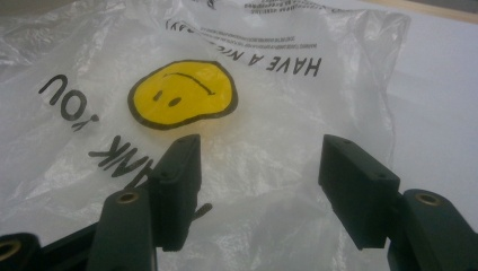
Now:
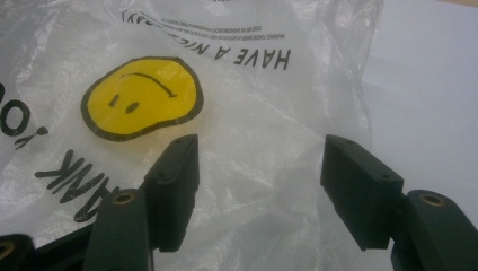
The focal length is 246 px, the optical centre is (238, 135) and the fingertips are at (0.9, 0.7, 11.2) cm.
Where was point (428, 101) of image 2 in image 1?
[452, 113]
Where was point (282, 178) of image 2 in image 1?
[309, 169]
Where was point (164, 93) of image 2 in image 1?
[203, 91]
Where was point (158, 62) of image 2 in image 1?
[198, 65]
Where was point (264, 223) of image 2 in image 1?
[292, 206]
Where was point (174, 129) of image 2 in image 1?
[213, 121]
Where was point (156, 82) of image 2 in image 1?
[196, 82]
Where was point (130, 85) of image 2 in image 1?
[172, 83]
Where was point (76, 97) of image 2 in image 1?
[123, 91]
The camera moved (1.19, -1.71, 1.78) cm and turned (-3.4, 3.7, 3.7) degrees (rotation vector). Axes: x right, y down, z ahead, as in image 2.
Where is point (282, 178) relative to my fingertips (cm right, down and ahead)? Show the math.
In image 1: (309, 169)
Lens distortion: small
Without the rotation = (309, 169) rotated by (3.4, -3.7, -3.7) degrees = (293, 150)
Parallax in y = 150 - 178 = -28 px
Pixels from centre = 150 - 135 = 15 px
Depth = (focal length * move down - pixels from centre * move ahead) / parallax = (246 * (-1.71) - 15 * 1.78) / (-28) = (-420.66 - 26.7) / (-28) = -447.36 / (-28) = 16.0 cm
Right of the camera = (x - centre x) * depth / focal length = (282 - 238) * 16.0 / 246 = 2.9 cm
Down from the camera = (y - centre y) * depth / focal length = (178 - 135) * 16.0 / 246 = 2.8 cm
Offset = (right, down, depth) - fingertips = (2.9, 2.8, 16.0) - (0.9, 0.7, 11.2) = (2.0, 2.1, 4.8) cm
If I closed now, would that point be between the fingertips? no
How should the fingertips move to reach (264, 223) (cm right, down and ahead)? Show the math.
In image 1: (292, 206)
Lens distortion: small
Without the rotation = (292, 206) rotated by (3.4, -3.7, -3.7) degrees = (279, 187)
Parallax in y = 187 - 223 = -36 px
Pixels from centre = 187 - 135 = 52 px
Depth = (focal length * move down - pixels from centre * move ahead) / parallax = (246 * (-1.71) - 52 * 1.78) / (-36) = (-420.66 - 92.56) / (-36) = -513.22 / (-36) = 14.3 cm
Right of the camera = (x - centre x) * depth / focal length = (264 - 238) * 14.3 / 246 = 1.5 cm
Down from the camera = (y - centre y) * depth / focal length = (223 - 135) * 14.3 / 246 = 5.1 cm
Offset = (right, down, depth) - fingertips = (1.5, 5.1, 14.3) - (0.9, 0.7, 11.2) = (0.6, 4.4, 3.1) cm
If I closed now, would that point be between the fingertips? no
